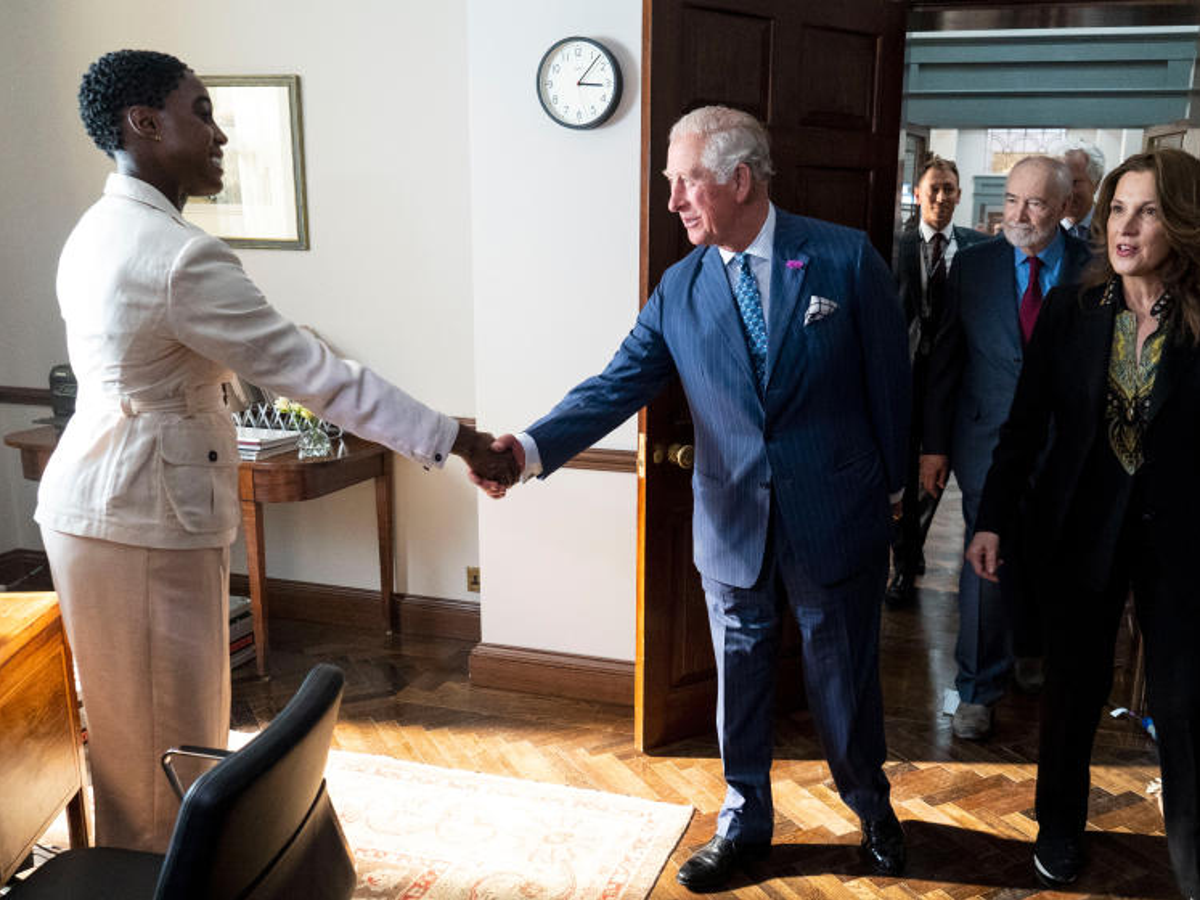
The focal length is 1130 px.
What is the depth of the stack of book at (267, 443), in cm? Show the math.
Edge pixels: (236, 440), (297, 445)
Physical size ≈ 21.4 cm
Size in the image = √((297 − 236)² + (445 − 440)²) = 61 px
Depth = focal length × physical size / size in the image = 1130 × 21.4 / 61 = 396.4 cm
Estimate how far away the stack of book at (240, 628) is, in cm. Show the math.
Edge pixels: (239, 595), (240, 667)
Physical size ≈ 26.2 cm
Size in the image = √((240 − 239)² + (667 − 595)²) = 72 px
Depth = focal length × physical size / size in the image = 1130 × 26.2 / 72 = 411.2 cm
